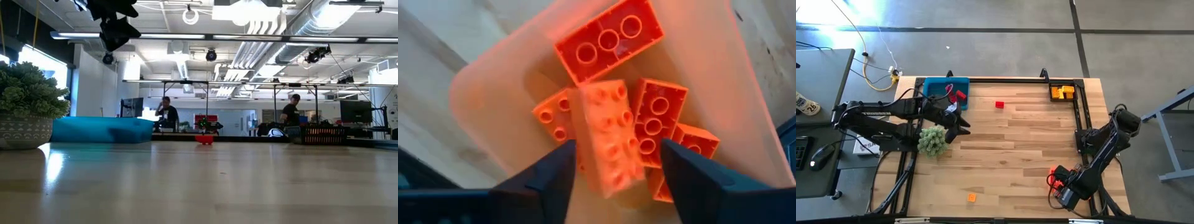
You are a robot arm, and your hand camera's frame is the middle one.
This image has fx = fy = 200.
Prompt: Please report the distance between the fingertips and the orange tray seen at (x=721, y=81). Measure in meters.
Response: 0.113 meters

